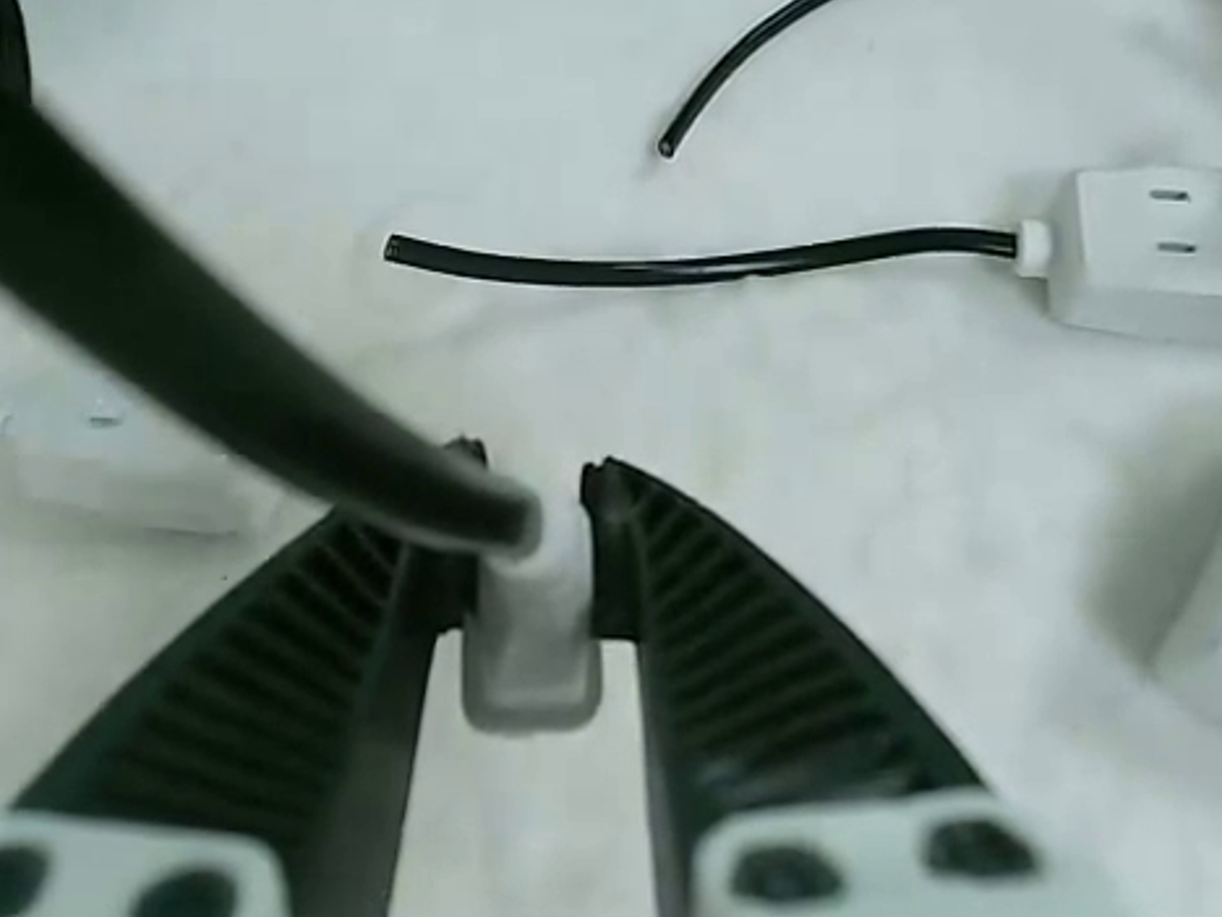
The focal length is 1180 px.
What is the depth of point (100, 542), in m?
0.245
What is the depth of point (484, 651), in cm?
12.4
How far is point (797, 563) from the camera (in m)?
0.220
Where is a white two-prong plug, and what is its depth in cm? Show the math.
Position in the image: (533, 657)
Endpoints: (476, 613), (591, 613)
Size in pixels = 591 - 476 = 115 px
Physical size ≈ 1.2 cm
Distance = focal length · physical size / size in pixels = 1180 · 1.2 / 115 = 12.3 cm
